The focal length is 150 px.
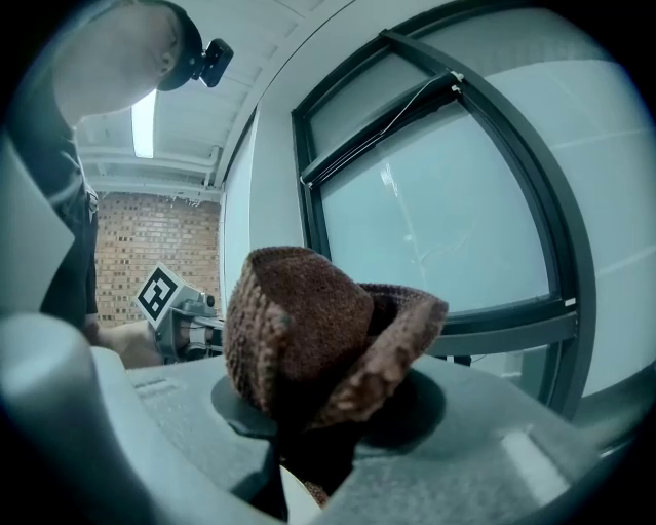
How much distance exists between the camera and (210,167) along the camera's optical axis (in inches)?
52.47

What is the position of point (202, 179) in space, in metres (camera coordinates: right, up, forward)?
(-1.520, 1.010, 1.452)

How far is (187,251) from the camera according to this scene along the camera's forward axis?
4.118 ft

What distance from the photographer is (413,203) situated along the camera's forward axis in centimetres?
50.4

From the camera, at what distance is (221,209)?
4.719 ft

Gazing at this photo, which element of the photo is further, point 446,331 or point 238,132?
point 238,132

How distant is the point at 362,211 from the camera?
65.4 cm

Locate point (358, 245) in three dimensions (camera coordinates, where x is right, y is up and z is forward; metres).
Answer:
(0.134, 0.076, 0.666)

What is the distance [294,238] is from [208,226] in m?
1.38

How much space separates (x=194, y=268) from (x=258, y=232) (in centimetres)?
123.2

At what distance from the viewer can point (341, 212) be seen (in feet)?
2.42

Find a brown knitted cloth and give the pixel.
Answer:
(317, 339)

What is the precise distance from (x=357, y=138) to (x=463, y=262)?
631mm

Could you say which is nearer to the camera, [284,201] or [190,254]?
[284,201]

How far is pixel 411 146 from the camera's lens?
0.49 m

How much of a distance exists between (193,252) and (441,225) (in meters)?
1.95

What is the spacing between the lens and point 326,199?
2.668 ft

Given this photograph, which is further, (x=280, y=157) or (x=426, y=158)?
(x=280, y=157)
